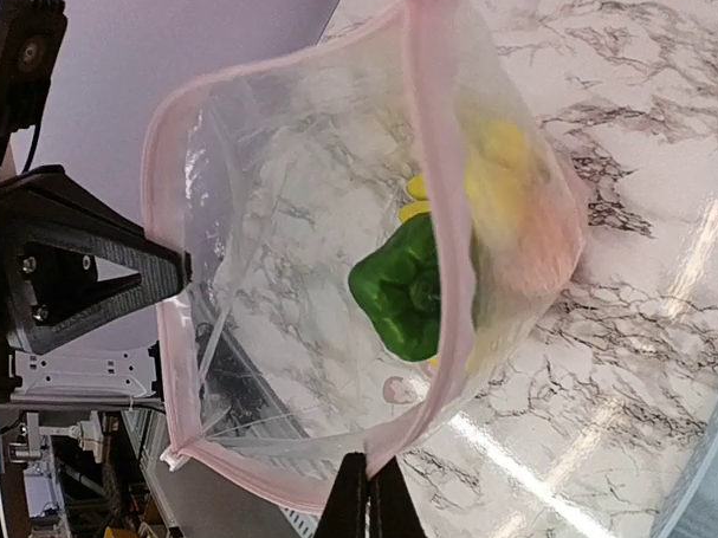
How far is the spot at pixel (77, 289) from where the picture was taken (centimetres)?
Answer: 14.9
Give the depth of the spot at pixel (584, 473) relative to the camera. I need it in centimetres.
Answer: 27.0
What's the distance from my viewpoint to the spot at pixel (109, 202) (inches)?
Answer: 22.6
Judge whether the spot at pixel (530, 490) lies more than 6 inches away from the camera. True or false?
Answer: true
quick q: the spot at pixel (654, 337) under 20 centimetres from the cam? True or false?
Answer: false
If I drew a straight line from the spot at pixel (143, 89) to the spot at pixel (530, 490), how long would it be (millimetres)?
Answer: 708
